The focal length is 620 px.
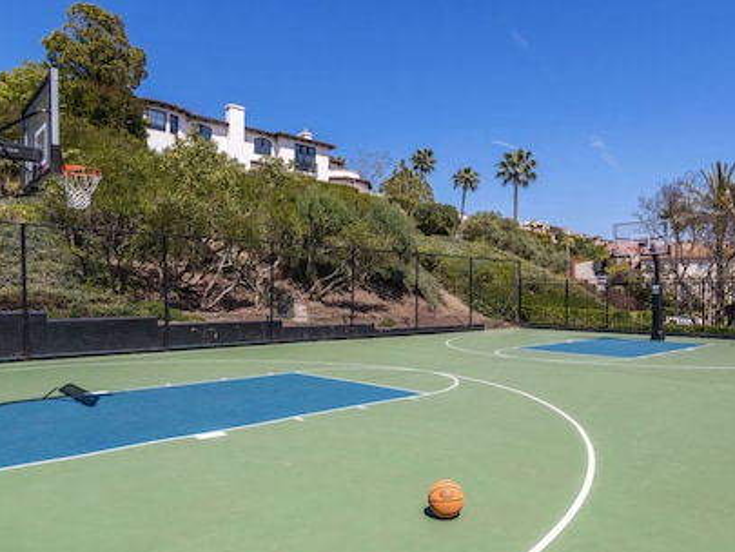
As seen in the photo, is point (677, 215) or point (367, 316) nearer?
point (367, 316)

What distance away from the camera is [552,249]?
190 feet

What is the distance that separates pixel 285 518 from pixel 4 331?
1236 cm

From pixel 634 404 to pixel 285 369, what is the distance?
721cm

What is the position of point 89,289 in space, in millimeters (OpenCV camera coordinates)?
(-8425, 446, 19647)

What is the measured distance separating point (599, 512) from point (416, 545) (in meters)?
1.52

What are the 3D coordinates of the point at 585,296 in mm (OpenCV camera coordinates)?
(11367, 1097, 31282)

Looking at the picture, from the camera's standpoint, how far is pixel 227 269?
24.3 m

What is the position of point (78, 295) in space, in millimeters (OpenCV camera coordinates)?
(-8235, 576, 18495)

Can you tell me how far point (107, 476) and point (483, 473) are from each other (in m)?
3.38

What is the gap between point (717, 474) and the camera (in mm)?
5378

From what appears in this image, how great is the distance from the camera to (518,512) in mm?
4523

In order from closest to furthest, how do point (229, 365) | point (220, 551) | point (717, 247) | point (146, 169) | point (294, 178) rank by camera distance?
point (220, 551), point (229, 365), point (146, 169), point (717, 247), point (294, 178)

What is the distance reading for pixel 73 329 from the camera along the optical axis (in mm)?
15363

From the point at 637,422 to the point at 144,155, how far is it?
21159 millimetres

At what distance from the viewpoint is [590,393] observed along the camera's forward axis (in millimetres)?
9896

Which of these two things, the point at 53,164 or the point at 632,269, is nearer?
the point at 53,164

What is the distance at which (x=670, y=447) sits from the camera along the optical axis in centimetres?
637

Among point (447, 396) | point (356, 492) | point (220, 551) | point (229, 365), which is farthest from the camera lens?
point (229, 365)

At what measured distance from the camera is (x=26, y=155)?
7911 mm

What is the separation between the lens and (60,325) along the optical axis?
15.2 metres

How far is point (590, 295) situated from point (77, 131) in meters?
25.4

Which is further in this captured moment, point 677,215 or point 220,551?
point 677,215
